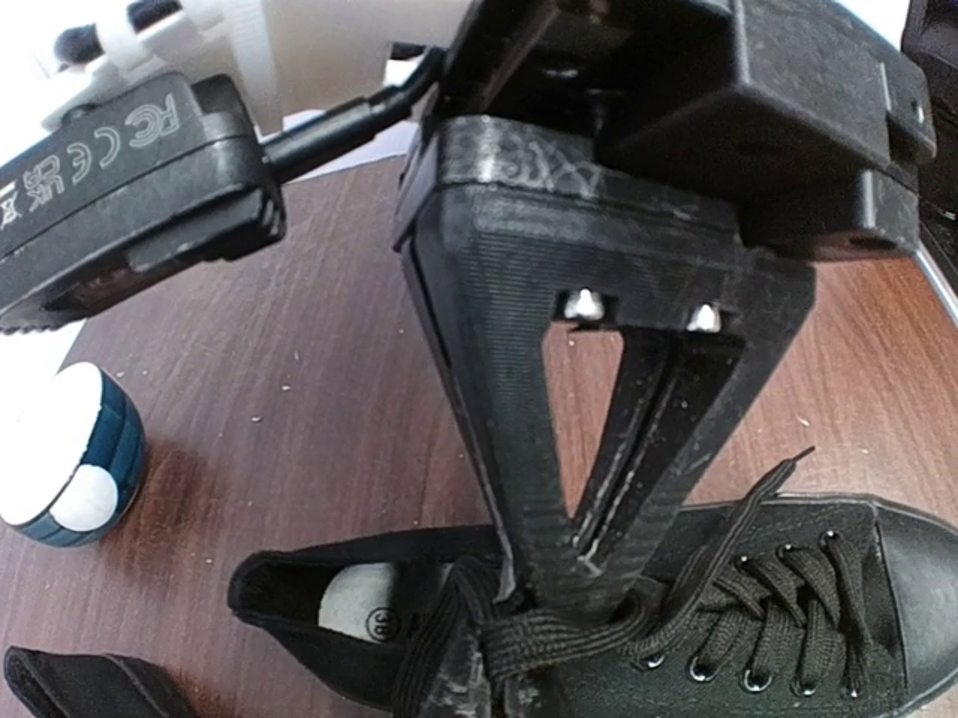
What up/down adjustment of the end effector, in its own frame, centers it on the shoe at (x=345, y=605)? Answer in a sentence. The up/down offset of the shoe at (x=345, y=605) from the tool axis, in gripper coordinates, is 36 mm down.
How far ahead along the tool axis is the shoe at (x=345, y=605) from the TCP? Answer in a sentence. The axial distance from the jaws to the shoe at (x=345, y=605) is 35 mm.
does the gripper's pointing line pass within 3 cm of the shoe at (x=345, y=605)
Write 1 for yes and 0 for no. 0
